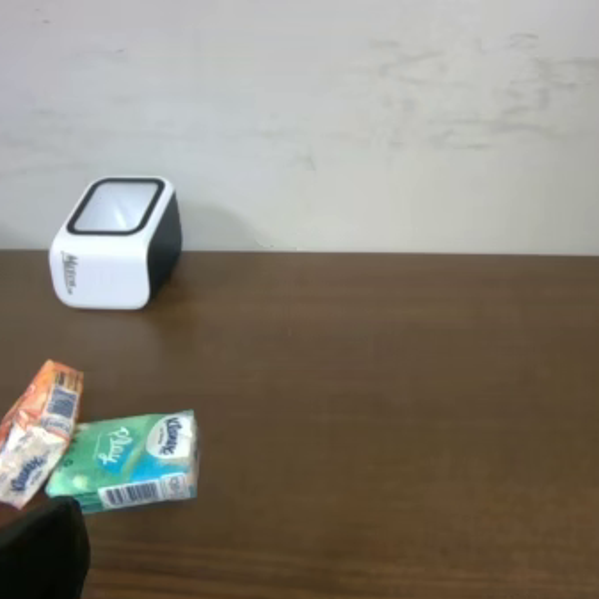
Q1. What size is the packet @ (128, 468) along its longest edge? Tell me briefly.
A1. Maybe 0.075 metres.

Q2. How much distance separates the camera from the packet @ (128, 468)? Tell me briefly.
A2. The depth is 0.311 metres.

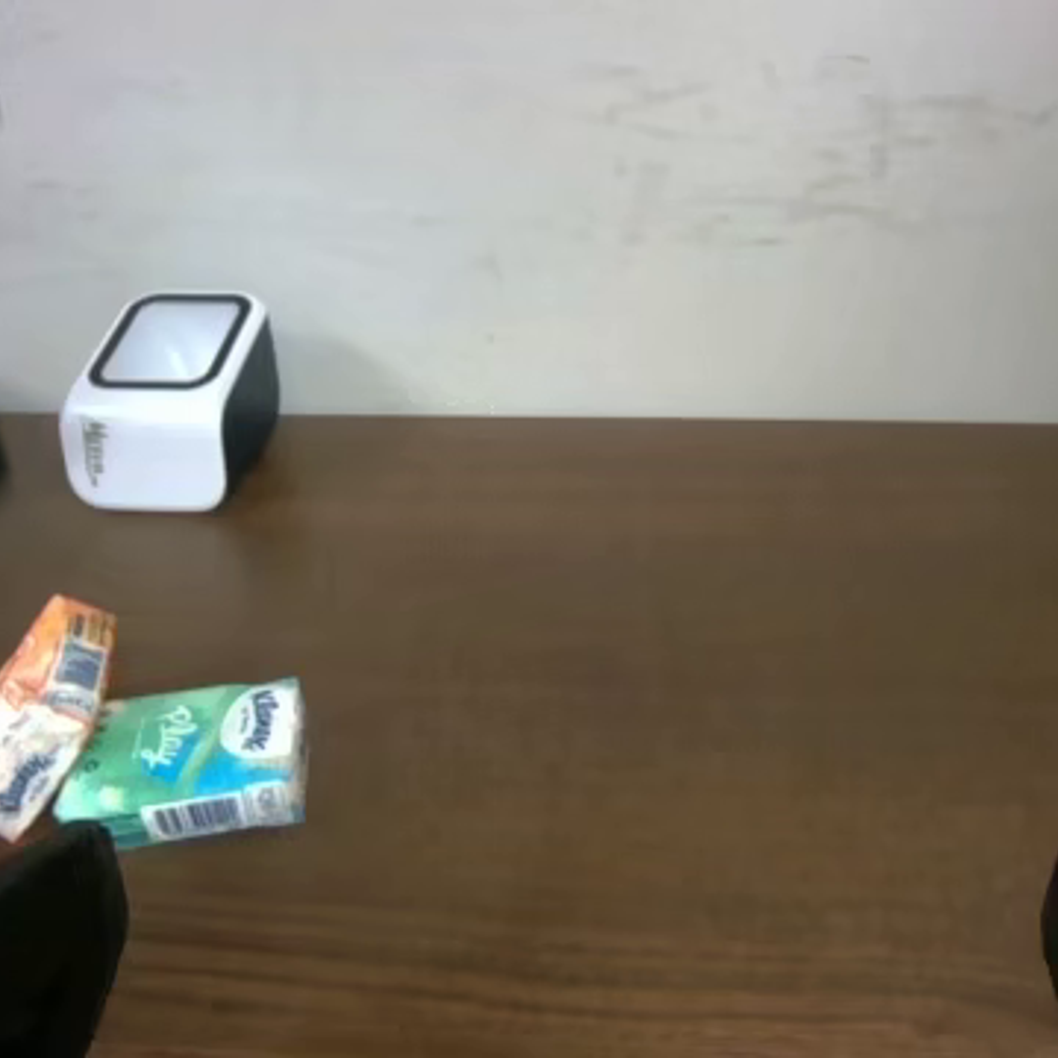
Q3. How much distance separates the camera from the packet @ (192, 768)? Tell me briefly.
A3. The depth is 0.313 metres.

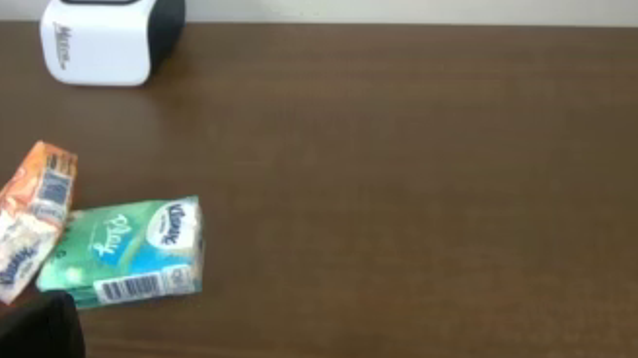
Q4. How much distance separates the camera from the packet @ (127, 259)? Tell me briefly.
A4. The depth is 0.311 metres.

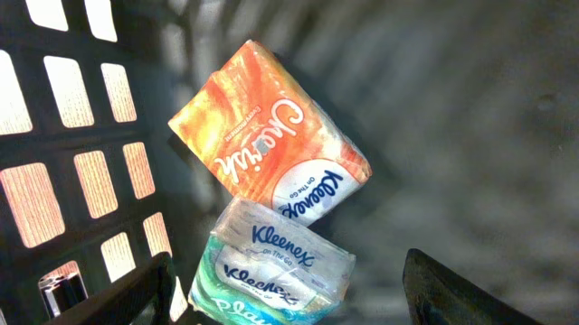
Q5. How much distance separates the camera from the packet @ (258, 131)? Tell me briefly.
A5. The depth is 0.116 metres.

